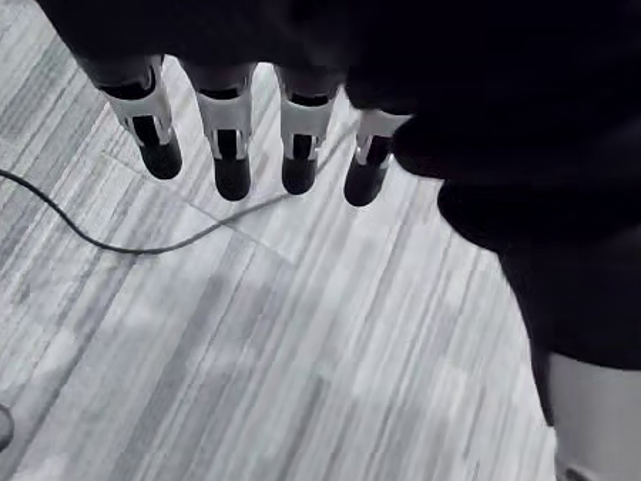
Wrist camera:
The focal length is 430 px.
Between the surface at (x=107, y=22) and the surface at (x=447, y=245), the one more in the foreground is the surface at (x=107, y=22).
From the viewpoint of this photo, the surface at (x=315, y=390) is sixty-seven centimetres away.
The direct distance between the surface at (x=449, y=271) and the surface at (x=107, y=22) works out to eighty-two centimetres.
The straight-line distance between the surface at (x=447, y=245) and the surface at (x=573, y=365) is seventy centimetres.
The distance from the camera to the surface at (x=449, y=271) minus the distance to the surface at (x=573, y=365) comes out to sixty-seven centimetres.
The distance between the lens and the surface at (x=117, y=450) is fifty-four centimetres.
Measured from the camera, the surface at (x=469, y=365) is eighty-two centimetres away.
